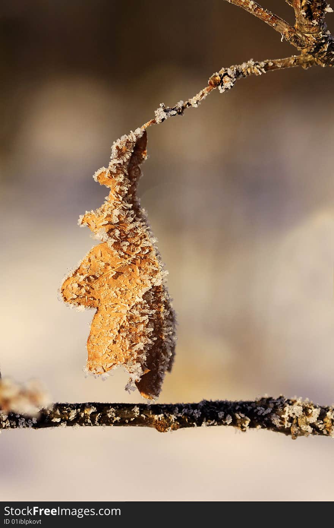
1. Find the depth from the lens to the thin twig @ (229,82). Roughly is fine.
That's 8 in.
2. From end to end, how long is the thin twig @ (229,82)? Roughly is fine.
2 in end to end.
